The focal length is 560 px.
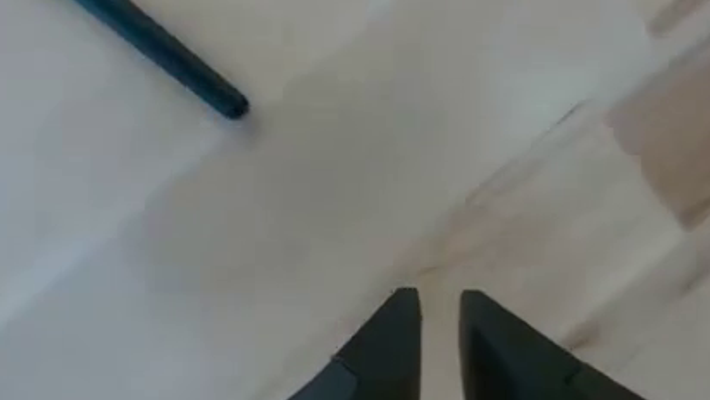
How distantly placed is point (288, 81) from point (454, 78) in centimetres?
3.6

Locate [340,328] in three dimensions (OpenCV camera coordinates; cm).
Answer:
(-0.3, 3.0, 12.8)

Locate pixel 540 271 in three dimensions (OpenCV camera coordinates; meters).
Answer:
(0.044, 0.017, 0.128)

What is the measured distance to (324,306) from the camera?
5.04 inches

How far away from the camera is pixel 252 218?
0.413 feet

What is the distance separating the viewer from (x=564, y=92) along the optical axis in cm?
12.4

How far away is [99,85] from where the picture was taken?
123mm

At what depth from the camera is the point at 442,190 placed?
0.126m

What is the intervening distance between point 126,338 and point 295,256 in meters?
0.042

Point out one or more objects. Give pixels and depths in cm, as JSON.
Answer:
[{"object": "dark brush handle", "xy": [100, 11], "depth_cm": 12.1}]

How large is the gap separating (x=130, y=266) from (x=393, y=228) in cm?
5.9

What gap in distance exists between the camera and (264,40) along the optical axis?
0.123 meters

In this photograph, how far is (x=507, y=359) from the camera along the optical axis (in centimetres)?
7.4

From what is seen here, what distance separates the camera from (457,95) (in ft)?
0.407

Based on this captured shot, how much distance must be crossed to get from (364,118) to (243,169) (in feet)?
0.094
